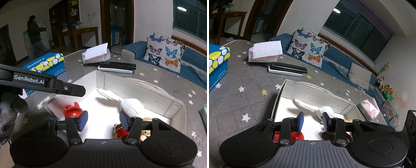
[request] For my depth test, please say which of the spot at (113,21) and the spot at (133,32) is the farther object.
[reply] the spot at (113,21)
[request] Which has more distance from the camera: the spot at (91,31) or the white open-topped rectangular cardboard box near (140,89)?
[reply] the spot at (91,31)
[request] i need the depth for the spot at (84,90)
[reply] 0.16 m
[request] How far into the scene is the spot at (80,11), counting from the camera?
[reply] 2.08 m
[request] Which one is deeper in the image, the spot at (177,52) or the spot at (161,117)?
[reply] the spot at (177,52)
[request] how far is it the spot at (80,11) to the white open-topped rectangular cardboard box near (140,89)
[reply] 3.07 m
[request] what is distance between the spot at (133,32) and the spot at (113,21)
[reply] 1.92 m
